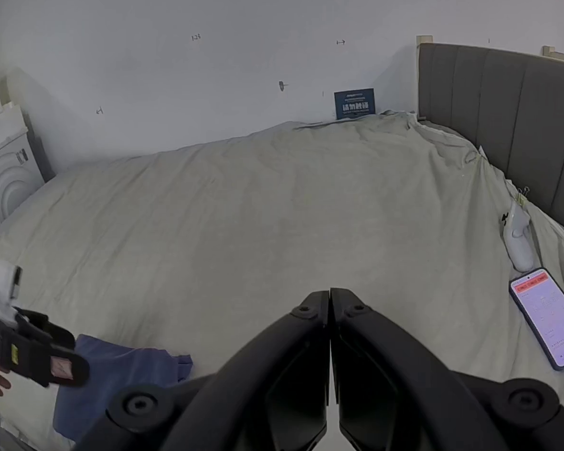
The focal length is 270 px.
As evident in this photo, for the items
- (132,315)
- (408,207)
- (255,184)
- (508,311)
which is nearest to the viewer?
(508,311)

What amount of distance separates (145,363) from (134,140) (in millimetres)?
1209

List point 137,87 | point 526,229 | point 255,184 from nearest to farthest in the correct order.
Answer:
point 526,229 < point 255,184 < point 137,87

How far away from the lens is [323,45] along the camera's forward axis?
92.7 cm

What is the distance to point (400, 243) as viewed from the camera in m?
0.44

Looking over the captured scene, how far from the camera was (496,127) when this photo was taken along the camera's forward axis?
1.496 feet

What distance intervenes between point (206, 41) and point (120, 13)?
493mm

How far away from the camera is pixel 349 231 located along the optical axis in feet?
1.63

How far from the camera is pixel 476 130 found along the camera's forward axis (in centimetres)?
54.8

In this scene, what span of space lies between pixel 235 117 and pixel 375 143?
67.3 cm

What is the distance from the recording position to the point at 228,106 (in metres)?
1.11

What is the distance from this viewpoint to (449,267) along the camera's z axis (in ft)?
1.22

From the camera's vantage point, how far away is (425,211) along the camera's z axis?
18.62 inches

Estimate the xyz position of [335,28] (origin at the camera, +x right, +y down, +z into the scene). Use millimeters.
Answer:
(187, -786, 880)

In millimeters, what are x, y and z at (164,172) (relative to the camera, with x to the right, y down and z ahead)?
(-437, -176, 936)

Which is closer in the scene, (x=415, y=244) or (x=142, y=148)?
(x=415, y=244)

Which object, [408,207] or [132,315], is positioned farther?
[408,207]

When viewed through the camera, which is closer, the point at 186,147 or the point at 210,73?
the point at 210,73

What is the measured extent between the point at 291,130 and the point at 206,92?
43.0 cm

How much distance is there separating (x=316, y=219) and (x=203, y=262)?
0.782ft

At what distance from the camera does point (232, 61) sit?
99.6 centimetres

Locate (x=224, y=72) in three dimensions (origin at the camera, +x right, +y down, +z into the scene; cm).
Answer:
(-27.2, -63.5, 102.6)

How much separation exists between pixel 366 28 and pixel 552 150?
0.90m
